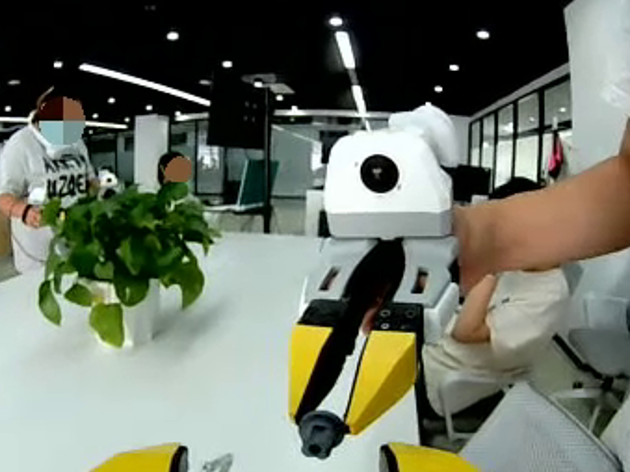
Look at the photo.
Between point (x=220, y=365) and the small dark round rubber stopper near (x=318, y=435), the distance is 53.3 centimeters.
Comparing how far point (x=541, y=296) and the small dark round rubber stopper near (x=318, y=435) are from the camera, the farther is point (x=541, y=296).
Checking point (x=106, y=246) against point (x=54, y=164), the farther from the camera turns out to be point (x=54, y=164).
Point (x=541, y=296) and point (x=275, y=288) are 70.4 centimeters apart.
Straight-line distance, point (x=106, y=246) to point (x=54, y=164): 101.4 centimeters.
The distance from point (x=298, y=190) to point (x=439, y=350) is 470.3 centimeters.
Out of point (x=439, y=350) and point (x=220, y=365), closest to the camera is point (x=220, y=365).
